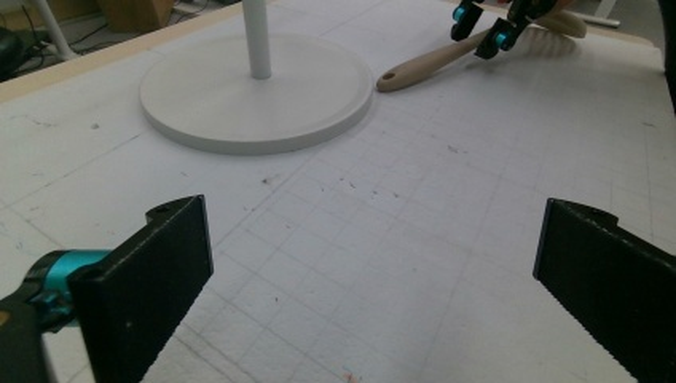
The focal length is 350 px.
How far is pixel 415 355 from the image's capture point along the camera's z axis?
6.29 inches

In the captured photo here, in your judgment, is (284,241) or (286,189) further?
(286,189)

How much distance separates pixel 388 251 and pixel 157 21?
7.513 feet

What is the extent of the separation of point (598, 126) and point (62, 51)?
205.7 centimetres

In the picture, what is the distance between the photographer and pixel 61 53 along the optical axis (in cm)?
158.4

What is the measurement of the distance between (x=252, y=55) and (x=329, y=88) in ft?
0.240

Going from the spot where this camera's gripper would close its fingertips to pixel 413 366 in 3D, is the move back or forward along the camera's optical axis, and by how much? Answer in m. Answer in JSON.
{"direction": "forward", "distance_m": 0.043}

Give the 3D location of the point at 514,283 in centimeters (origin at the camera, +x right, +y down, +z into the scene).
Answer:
(9.7, 5.0, 18.9)

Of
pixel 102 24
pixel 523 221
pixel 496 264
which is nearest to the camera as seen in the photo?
pixel 496 264

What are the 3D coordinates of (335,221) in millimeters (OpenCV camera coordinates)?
(-2, 18, 215)

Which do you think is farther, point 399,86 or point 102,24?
point 102,24

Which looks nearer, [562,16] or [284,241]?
[284,241]

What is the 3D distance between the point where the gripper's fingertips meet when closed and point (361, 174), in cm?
13.5

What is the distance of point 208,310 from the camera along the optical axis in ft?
0.558

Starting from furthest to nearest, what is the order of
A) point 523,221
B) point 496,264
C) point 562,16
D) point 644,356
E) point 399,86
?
1. point 562,16
2. point 399,86
3. point 523,221
4. point 496,264
5. point 644,356

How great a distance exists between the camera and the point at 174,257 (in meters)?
0.078

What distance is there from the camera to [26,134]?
0.263m

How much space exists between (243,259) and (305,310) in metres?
0.047

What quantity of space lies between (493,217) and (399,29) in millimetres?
329

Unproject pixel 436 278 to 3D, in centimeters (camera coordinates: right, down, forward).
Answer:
(5.4, 4.8, 18.9)

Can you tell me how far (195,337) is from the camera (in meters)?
0.160

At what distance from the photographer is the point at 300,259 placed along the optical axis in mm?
194

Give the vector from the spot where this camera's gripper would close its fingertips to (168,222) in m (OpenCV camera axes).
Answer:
(-0.048, 0.000, -0.036)

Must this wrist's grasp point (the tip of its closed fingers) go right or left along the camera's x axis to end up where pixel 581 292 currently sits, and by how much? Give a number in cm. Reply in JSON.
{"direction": "right", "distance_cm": 4.8}

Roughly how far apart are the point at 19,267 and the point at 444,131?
29.4 centimetres

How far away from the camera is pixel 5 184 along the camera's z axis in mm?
225

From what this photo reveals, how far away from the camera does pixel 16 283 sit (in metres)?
0.176
